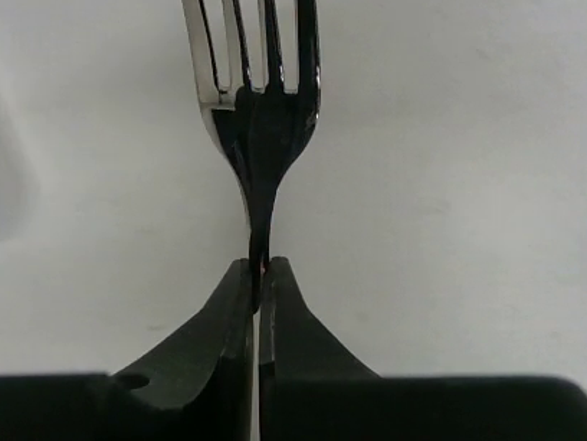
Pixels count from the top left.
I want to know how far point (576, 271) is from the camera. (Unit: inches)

7.9 inches or so.

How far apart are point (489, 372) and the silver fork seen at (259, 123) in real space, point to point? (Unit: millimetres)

Roughly 154 millimetres in a straight line.

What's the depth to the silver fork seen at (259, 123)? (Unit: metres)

That's 0.127 metres.

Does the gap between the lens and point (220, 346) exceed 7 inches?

No

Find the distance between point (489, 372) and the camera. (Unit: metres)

I'd say 0.226 metres.

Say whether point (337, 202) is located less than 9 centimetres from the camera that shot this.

No

